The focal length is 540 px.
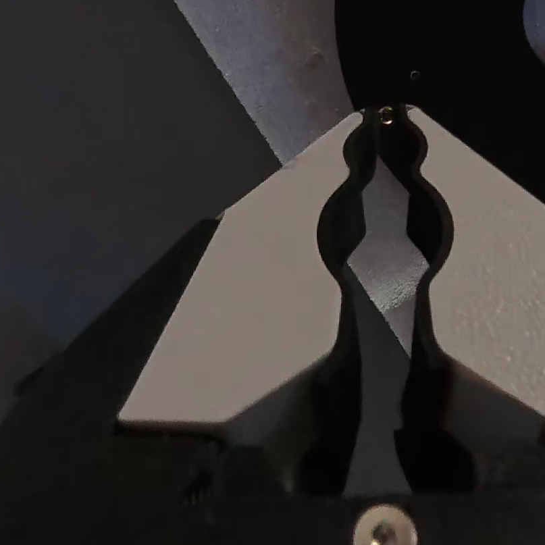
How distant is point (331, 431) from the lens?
201 millimetres

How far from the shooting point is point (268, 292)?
8.6cm

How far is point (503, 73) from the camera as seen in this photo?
0.154 m

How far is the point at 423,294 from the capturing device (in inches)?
3.16

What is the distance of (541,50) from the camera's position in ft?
0.506

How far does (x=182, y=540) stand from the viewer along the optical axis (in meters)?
0.059

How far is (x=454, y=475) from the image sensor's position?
0.653 feet

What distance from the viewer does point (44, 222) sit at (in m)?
0.197
